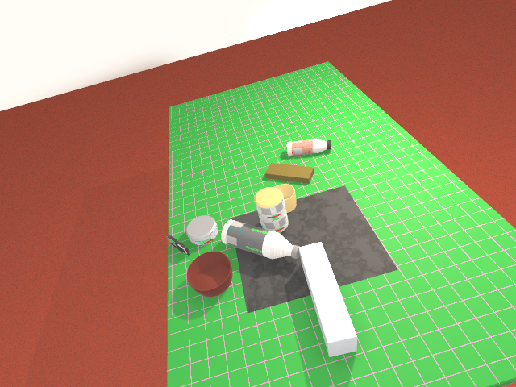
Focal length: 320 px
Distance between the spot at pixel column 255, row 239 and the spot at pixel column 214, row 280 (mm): 143
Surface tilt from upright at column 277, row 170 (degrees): 89
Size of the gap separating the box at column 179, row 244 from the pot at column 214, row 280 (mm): 62
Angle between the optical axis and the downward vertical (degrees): 48
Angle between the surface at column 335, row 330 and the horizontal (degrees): 0
